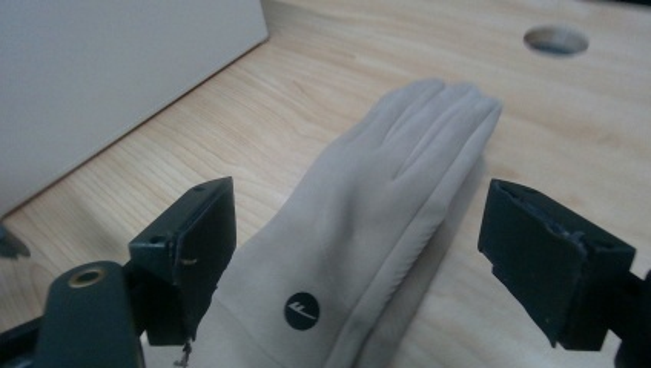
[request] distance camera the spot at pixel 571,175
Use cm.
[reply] 20.2
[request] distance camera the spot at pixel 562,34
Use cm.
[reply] 29.8
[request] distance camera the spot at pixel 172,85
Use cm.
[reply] 28.5
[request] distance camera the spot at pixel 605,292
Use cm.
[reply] 6.4
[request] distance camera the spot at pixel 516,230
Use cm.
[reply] 8.1
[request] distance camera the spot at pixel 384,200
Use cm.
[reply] 17.4
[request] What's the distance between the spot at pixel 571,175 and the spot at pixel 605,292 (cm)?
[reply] 17.1
